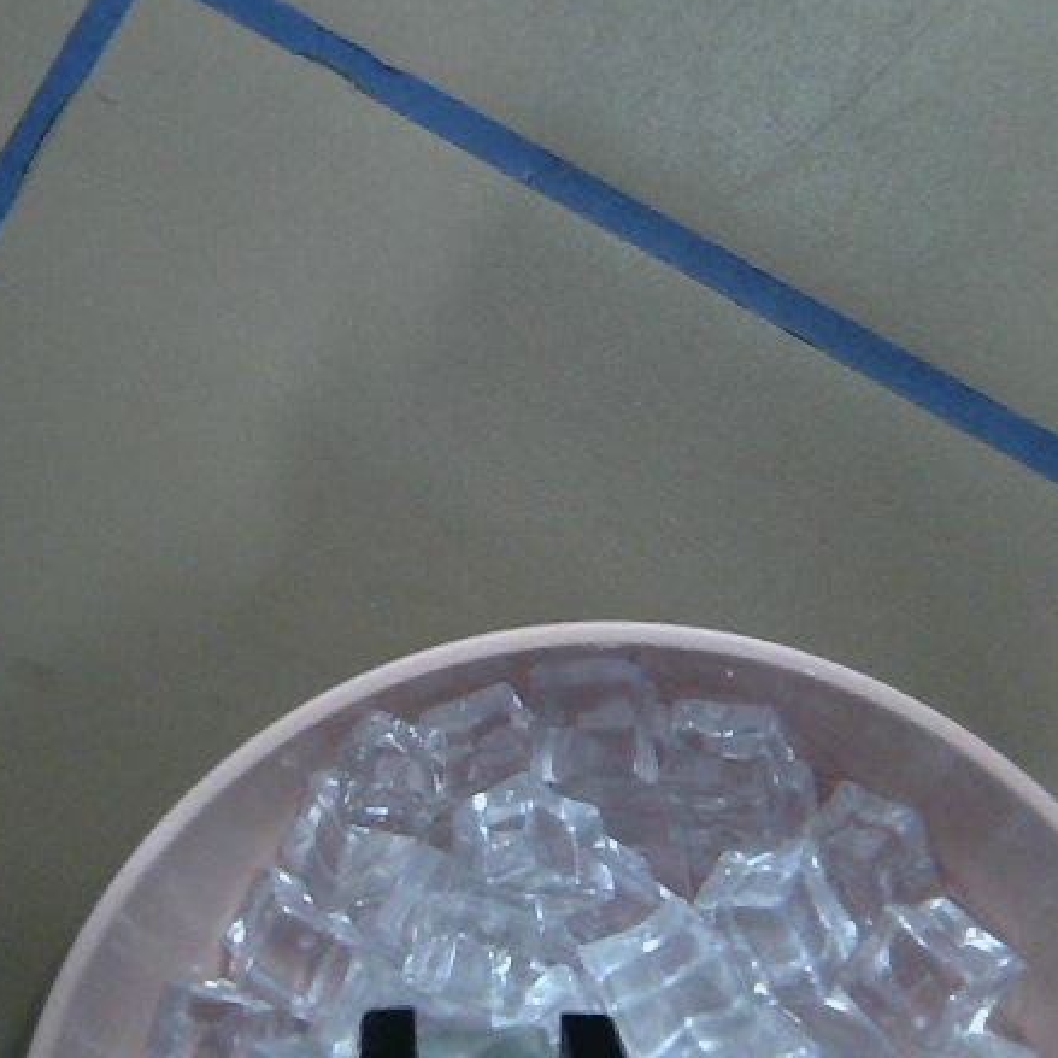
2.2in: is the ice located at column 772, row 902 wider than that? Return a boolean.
False
